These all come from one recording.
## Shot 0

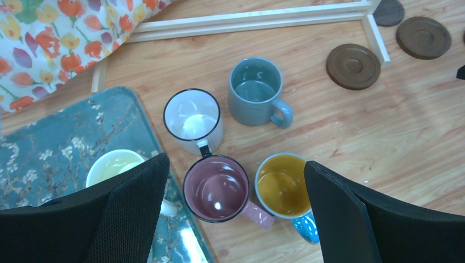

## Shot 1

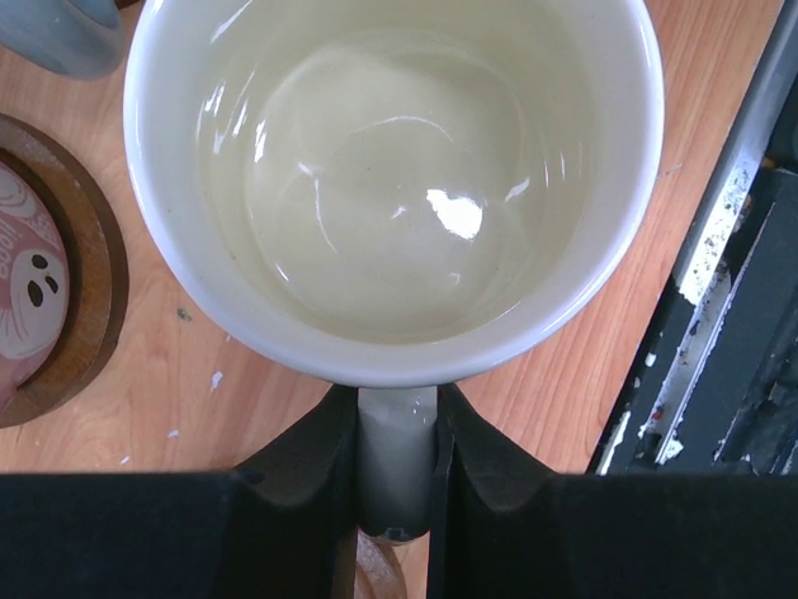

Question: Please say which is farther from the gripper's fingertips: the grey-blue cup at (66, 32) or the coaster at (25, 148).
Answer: coaster

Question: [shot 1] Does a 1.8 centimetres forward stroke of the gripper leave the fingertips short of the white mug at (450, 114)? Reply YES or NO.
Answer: YES

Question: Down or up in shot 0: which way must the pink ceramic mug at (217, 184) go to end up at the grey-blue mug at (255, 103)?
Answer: up

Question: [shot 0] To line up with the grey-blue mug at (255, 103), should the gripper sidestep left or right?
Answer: right

